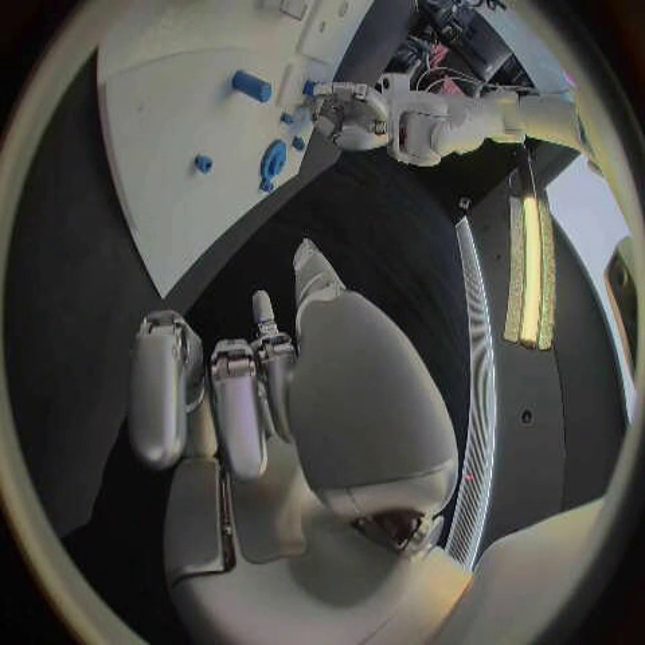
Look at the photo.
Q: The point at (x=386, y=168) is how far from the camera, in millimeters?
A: I'd say 1776 mm.
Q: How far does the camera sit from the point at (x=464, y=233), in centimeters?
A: Maybe 206.5 cm.
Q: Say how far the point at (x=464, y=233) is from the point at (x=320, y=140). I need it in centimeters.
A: Around 282.5 cm.
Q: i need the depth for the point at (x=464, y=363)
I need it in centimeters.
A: Approximately 124.2 cm.
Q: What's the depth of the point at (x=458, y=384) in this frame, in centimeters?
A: It's 113.3 cm away.
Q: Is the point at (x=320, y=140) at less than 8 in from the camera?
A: no
